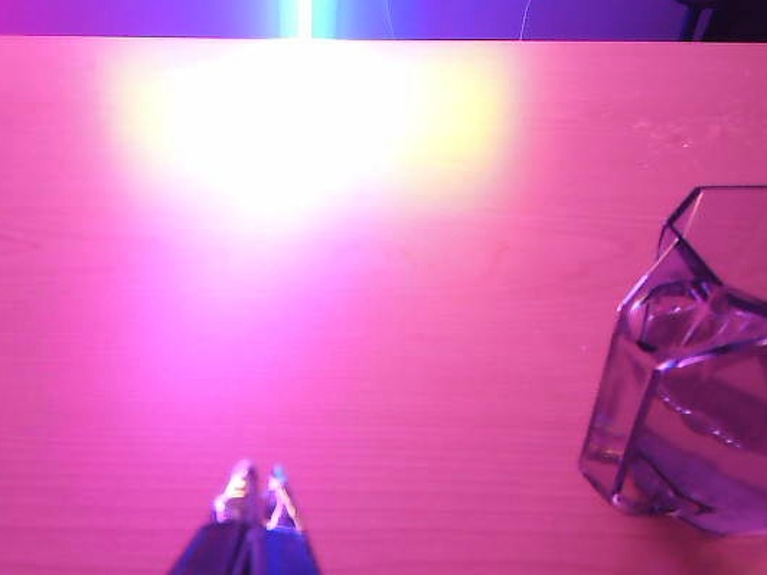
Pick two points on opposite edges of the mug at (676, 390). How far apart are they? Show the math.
True size ≈ 10.6 cm
Endpoints: (676, 208), (676, 516)
Size in the image = 516 - 208 = 308 px
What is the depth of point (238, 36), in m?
1.843
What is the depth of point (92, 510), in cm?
23.8
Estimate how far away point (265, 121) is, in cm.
51.8
